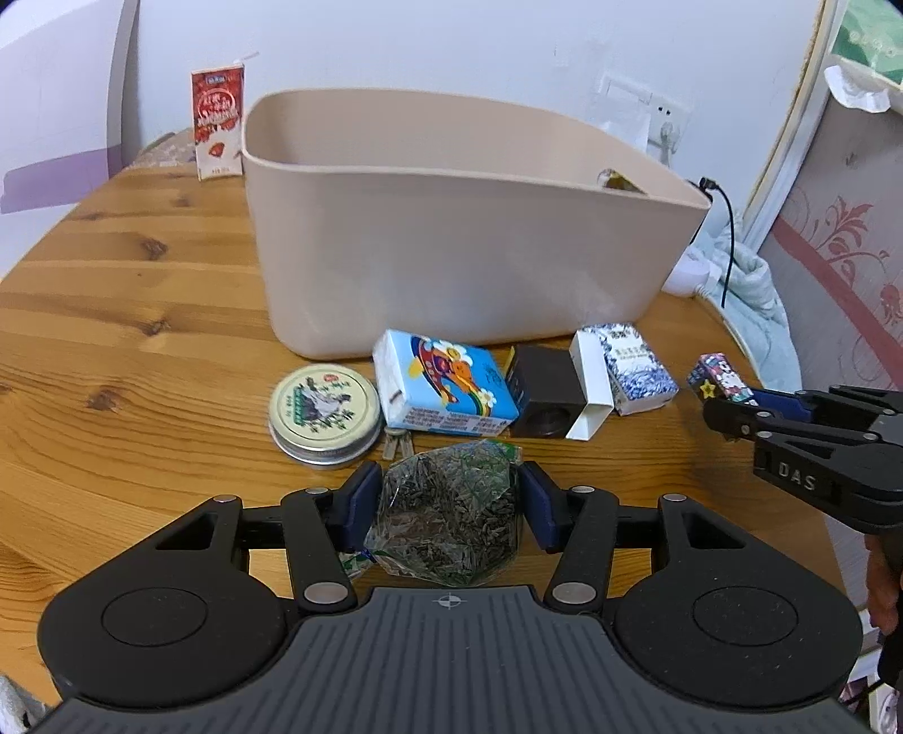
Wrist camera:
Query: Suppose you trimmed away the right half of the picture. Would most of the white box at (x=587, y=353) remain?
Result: No.
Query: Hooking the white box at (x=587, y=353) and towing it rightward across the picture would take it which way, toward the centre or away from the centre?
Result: Away from the centre.
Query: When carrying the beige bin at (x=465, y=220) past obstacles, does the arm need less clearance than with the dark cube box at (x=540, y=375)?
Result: No.
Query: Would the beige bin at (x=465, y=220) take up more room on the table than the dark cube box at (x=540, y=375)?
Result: Yes.
